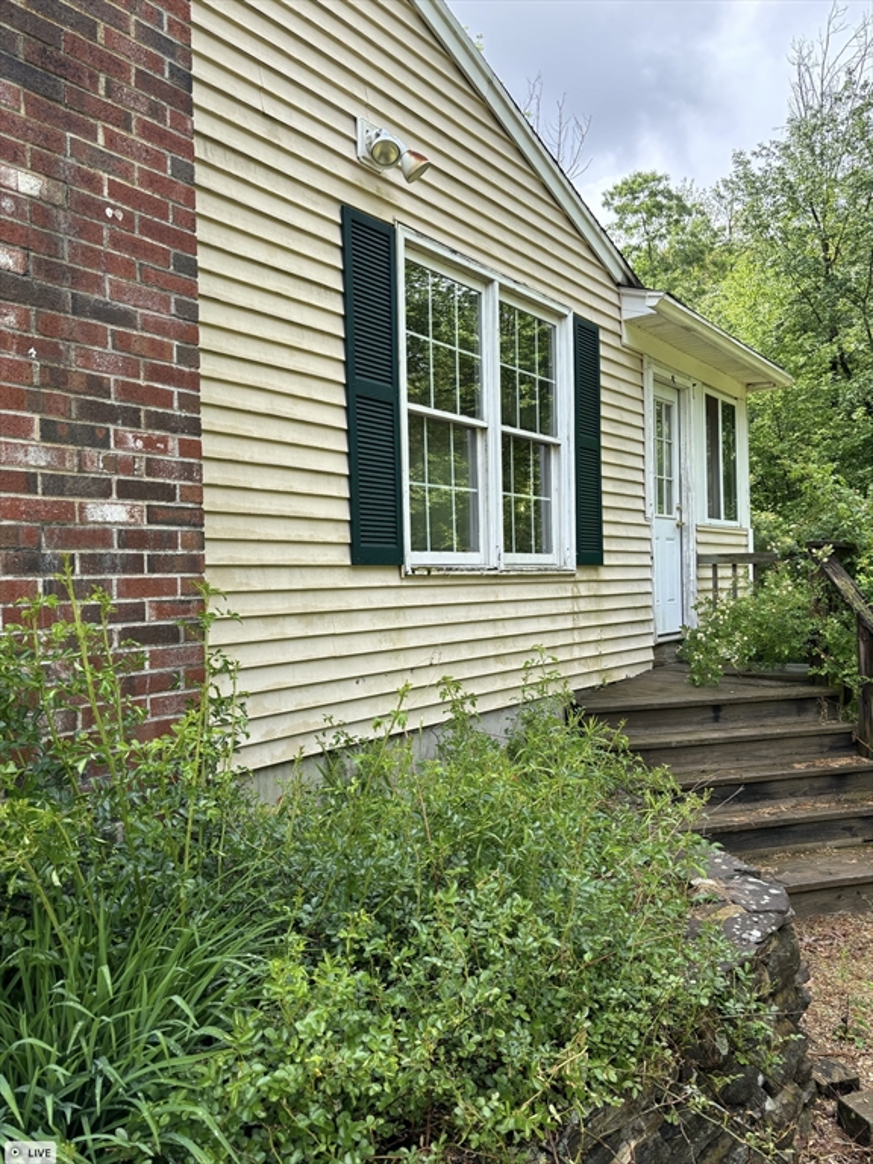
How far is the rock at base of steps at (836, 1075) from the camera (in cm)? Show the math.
Endpoints: (812, 1077), (859, 1077)
Physical span ~ 16.5 cm
Span in the image = 859 - 812 = 47 px
Focal length ~ 850 px
Distance from the camera = focal length * physical span / span in the image = 850 * 16.5 / 47 = 298.4 cm
